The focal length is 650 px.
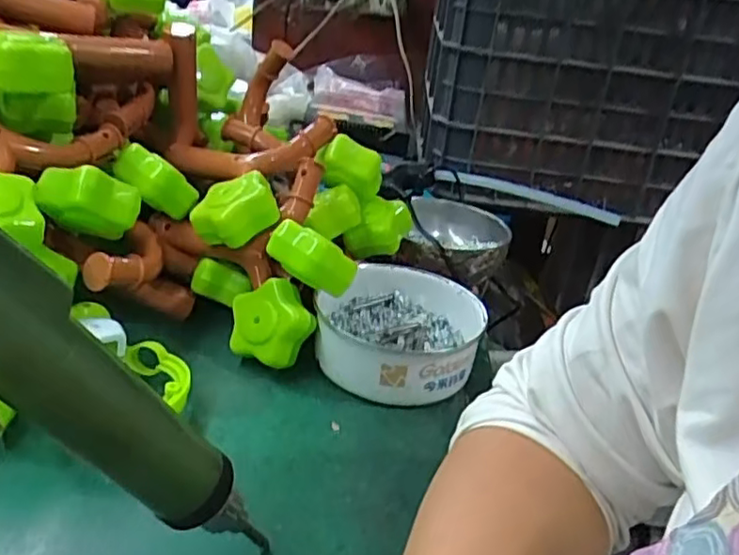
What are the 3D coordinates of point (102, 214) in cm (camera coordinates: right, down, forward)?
(-19.0, -4.5, 46.4)

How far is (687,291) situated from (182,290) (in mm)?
422

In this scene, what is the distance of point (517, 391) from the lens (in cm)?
34.9

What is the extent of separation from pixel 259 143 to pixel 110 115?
0.458 ft

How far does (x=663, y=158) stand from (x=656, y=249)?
51.2 cm

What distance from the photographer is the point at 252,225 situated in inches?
19.87

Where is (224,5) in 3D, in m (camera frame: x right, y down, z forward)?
(-0.194, -0.363, 0.867)

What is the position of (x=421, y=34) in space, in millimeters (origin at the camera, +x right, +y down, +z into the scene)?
(91, -425, 1139)

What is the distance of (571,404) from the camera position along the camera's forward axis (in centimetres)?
31.1

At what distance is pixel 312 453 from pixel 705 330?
286 millimetres

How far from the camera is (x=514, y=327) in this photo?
1078 mm

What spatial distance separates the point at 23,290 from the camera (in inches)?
9.73

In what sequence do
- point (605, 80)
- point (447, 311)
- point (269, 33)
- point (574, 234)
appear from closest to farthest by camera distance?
point (447, 311) → point (605, 80) → point (269, 33) → point (574, 234)

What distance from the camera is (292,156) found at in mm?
572

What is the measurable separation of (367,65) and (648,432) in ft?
2.772

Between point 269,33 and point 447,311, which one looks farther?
point 269,33

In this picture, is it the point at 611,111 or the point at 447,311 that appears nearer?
the point at 447,311

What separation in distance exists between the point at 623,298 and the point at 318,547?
0.727 feet

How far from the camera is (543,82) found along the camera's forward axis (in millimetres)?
679

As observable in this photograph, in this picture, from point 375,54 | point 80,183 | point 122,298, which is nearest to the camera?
point 80,183

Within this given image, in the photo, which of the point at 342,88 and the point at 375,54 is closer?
the point at 342,88

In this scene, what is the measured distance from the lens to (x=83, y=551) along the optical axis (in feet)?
1.157

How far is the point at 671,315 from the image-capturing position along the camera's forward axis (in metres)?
0.247
